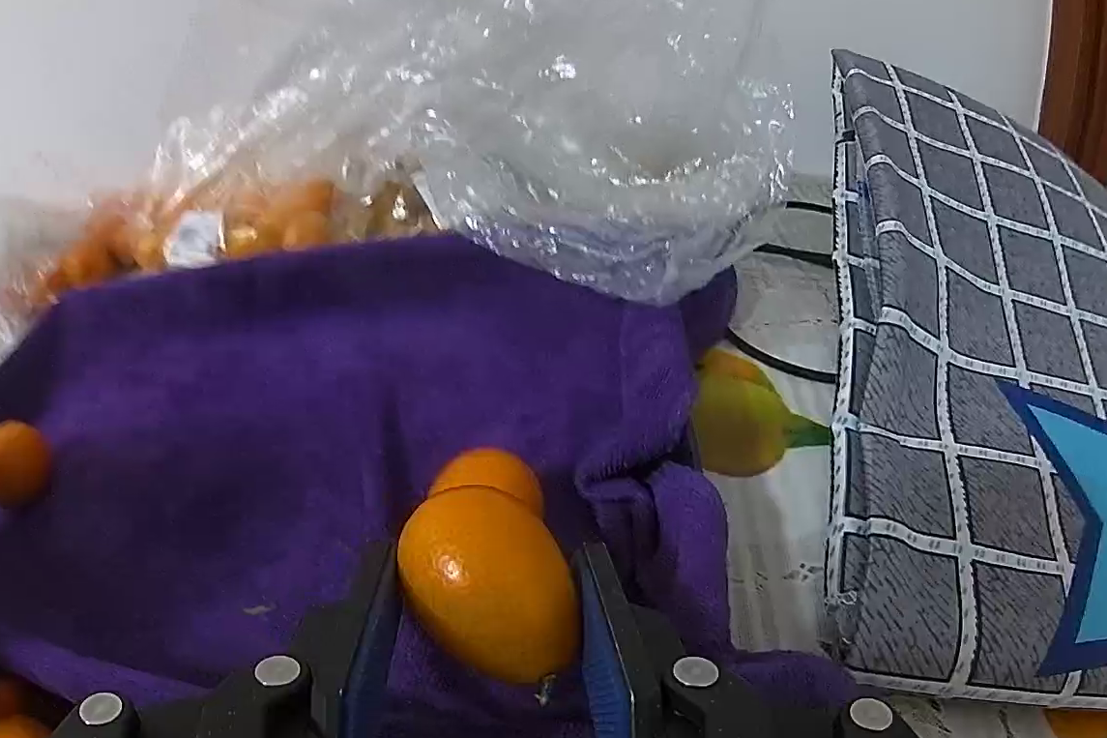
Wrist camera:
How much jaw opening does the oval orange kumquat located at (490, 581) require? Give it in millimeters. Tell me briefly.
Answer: Width-wise, the oval orange kumquat located at (490, 581) comes in at 29 millimeters.
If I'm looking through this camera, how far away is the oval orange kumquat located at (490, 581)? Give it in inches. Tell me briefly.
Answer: The distance between the lens and the oval orange kumquat located at (490, 581) is 4 inches.
